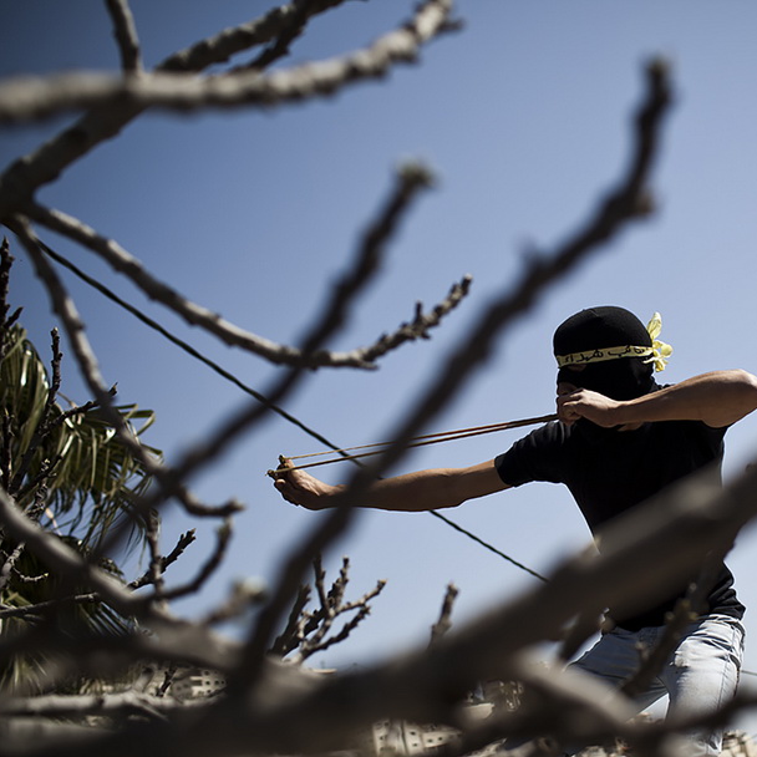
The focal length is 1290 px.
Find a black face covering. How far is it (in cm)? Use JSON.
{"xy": [603, 338], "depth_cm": 296.6}
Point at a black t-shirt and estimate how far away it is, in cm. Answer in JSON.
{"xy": [623, 481], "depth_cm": 287.9}
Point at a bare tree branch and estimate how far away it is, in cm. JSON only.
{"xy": [479, 346], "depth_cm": 126.1}
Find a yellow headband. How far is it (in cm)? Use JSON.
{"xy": [625, 351], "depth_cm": 296.2}
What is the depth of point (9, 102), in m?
1.27
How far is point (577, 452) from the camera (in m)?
2.98
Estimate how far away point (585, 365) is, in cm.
297.4
